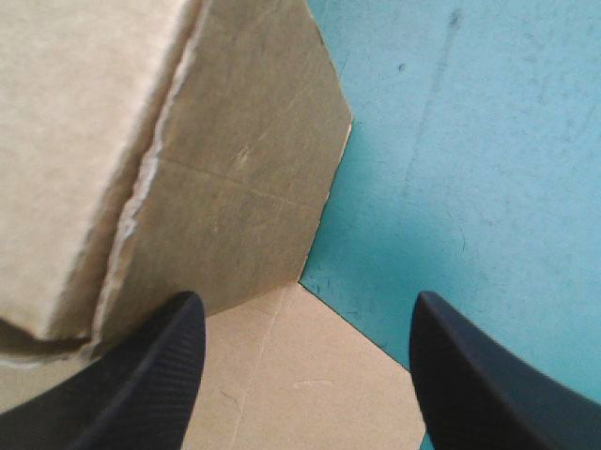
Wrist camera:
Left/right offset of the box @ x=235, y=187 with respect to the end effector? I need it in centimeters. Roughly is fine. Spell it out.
Two centimetres to the left.
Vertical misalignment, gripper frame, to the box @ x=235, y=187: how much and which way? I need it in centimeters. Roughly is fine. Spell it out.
Three centimetres up.
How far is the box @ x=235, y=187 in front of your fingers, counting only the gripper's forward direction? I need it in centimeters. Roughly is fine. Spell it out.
Two centimetres.
